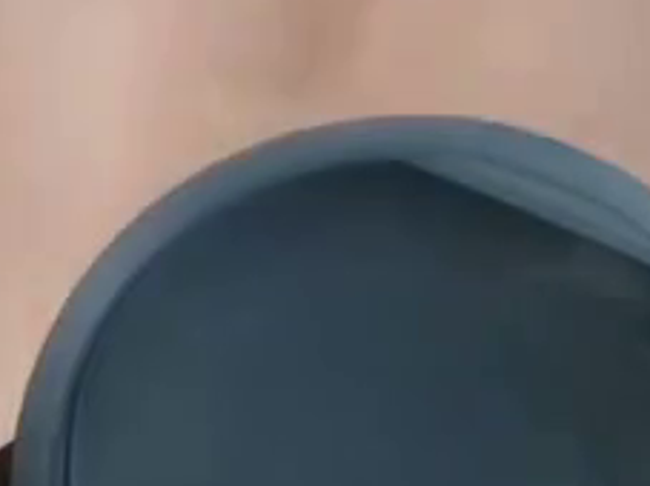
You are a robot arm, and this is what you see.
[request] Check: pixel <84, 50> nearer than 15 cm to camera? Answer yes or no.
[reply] no
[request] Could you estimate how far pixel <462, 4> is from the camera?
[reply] I'd say 0.222 m.
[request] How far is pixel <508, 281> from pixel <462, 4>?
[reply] Just about 0.155 m.
